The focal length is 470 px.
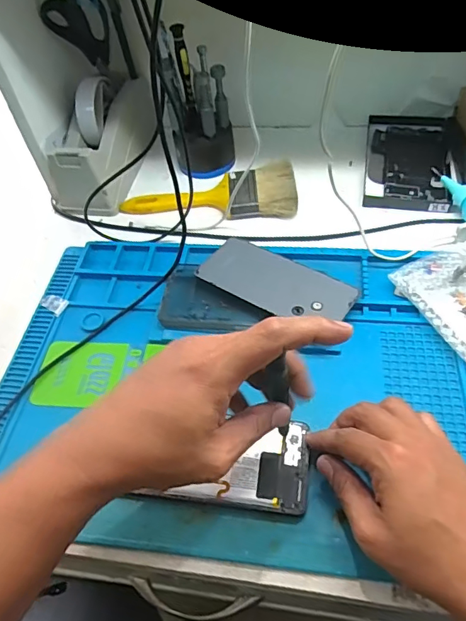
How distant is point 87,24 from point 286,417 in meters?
0.517

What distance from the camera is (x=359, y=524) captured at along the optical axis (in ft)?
0.994

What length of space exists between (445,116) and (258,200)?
31.4cm

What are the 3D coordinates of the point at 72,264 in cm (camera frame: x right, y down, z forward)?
(-18.9, -5.4, 54.9)

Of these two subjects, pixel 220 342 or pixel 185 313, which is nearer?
pixel 220 342

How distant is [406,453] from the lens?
29.8 centimetres

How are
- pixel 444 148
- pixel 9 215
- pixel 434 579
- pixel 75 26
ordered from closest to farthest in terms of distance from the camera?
pixel 434 579 < pixel 75 26 < pixel 444 148 < pixel 9 215

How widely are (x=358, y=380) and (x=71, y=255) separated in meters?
0.360

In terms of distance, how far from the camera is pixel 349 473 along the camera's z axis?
0.336 m

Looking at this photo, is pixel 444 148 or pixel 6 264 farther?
pixel 6 264

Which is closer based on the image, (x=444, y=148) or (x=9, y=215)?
(x=444, y=148)

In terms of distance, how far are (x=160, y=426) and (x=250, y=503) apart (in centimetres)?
14.2

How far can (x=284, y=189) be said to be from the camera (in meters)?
0.578

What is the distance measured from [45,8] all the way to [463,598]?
2.196 feet

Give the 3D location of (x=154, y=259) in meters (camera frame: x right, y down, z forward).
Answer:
(-0.090, -0.058, 0.540)

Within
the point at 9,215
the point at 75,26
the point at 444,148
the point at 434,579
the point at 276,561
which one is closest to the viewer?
the point at 434,579

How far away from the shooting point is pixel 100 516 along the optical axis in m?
0.370

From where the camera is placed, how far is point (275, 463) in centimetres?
38.1

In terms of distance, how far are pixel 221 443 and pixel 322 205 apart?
38.3 centimetres

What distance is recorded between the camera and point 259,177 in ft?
1.946

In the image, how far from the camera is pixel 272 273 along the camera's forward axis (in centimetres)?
48.4

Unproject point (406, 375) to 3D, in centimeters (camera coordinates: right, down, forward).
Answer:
(15.9, 5.9, 42.9)

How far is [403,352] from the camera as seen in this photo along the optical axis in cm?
44.4
